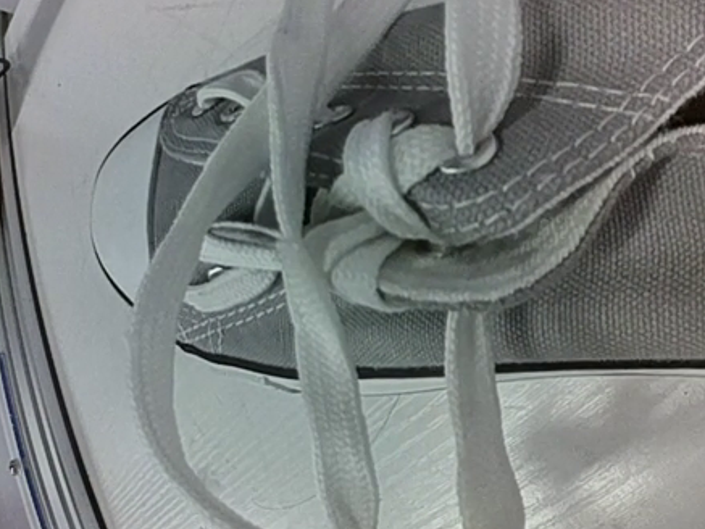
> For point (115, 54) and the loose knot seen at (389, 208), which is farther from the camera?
point (115, 54)
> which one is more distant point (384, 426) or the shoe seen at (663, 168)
point (384, 426)
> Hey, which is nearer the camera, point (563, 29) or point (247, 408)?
point (563, 29)
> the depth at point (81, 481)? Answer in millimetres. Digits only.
267
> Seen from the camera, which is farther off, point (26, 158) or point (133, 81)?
point (26, 158)
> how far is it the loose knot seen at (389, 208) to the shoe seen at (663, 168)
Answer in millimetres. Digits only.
39
